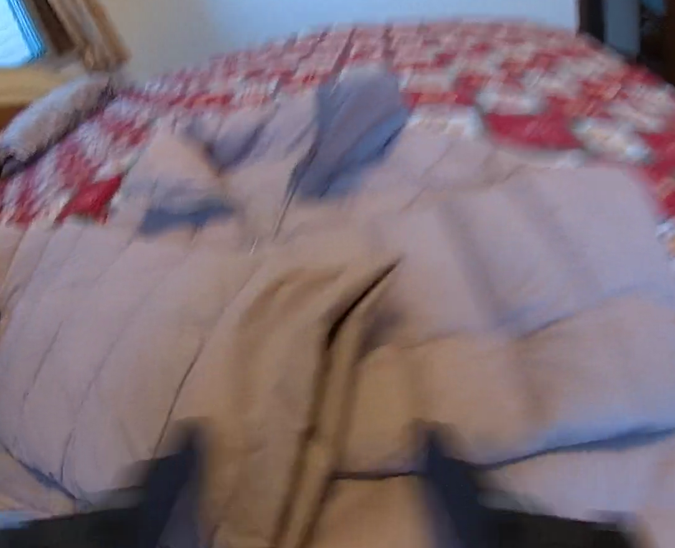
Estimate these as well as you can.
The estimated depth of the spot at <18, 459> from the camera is 5.3 in.
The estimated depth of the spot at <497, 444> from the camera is 4.5 in.
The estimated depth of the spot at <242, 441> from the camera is 4.4 in.
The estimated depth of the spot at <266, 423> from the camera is 4.5 in.
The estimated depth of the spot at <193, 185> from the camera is 11.1 in.
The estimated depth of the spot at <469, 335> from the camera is 5.8 in.
